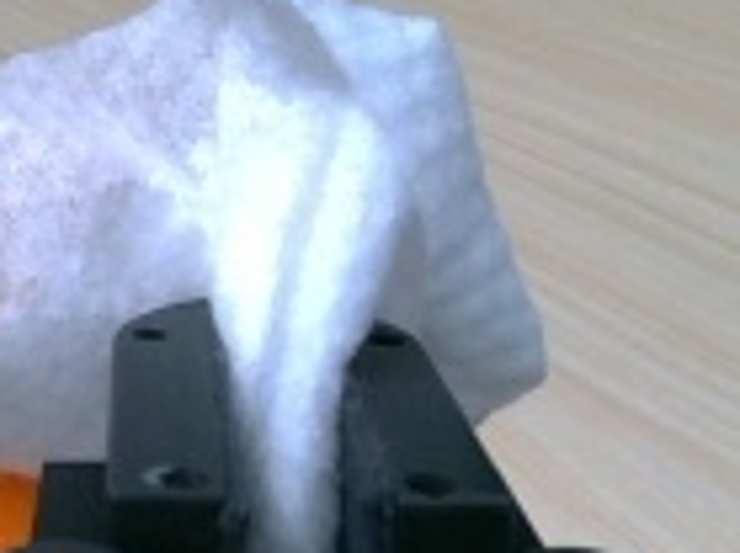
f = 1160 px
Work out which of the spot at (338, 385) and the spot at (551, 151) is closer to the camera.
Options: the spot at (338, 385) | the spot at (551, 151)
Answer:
the spot at (338, 385)
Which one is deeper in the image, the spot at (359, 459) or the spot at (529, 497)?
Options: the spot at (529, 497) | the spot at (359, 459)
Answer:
the spot at (529, 497)
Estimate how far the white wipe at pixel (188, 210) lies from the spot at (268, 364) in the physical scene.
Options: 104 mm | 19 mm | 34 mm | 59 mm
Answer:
19 mm
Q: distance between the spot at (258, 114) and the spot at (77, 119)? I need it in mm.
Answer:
18 mm
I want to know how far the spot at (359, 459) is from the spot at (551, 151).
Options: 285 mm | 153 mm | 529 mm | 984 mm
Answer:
285 mm
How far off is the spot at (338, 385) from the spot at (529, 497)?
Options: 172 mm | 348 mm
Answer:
172 mm
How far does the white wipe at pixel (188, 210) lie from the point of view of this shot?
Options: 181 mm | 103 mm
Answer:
103 mm
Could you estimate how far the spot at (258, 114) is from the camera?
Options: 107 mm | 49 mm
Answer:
107 mm
